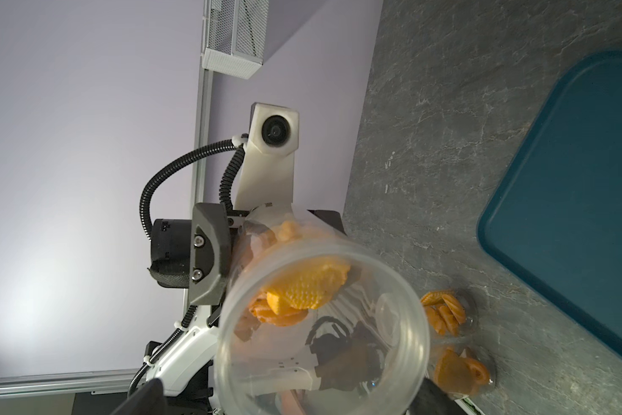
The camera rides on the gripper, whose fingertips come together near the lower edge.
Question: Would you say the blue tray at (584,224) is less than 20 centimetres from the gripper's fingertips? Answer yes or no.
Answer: no

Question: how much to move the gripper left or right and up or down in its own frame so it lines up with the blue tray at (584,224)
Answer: 29.8 centimetres right / 3.2 centimetres down

